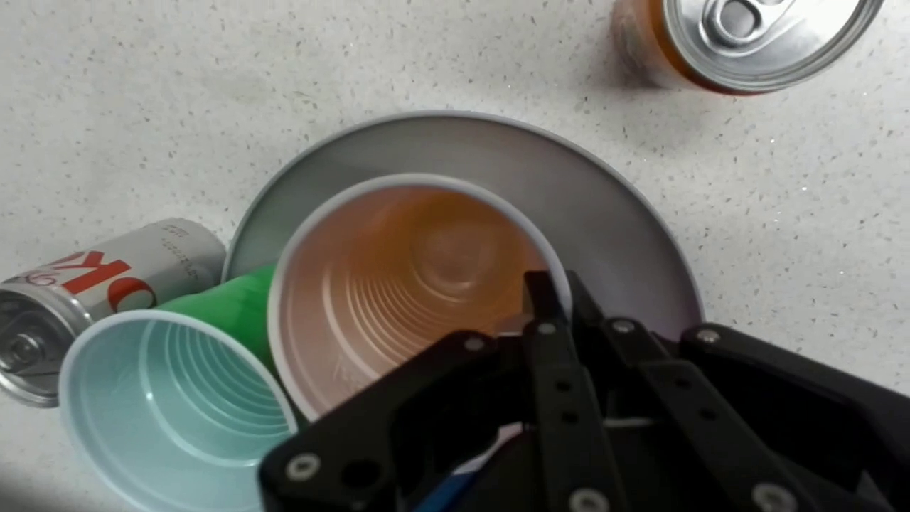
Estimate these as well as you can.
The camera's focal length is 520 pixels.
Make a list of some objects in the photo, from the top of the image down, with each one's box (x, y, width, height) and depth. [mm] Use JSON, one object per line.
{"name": "silver soda can", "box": [611, 0, 273, 95], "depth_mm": 139}
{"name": "gray plate", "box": [223, 111, 479, 226], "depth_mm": 257}
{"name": "silver soda can", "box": [0, 219, 225, 188], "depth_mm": 195}
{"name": "green plastic cup", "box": [157, 265, 119, 109], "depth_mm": 198}

